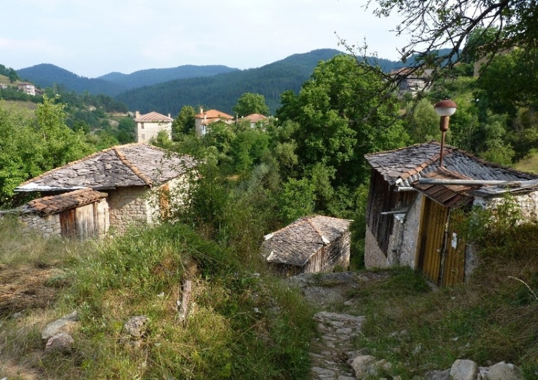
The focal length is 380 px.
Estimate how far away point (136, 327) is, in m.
3.969
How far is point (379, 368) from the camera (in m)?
4.273
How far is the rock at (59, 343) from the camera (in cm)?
369.1
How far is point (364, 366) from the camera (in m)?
4.582
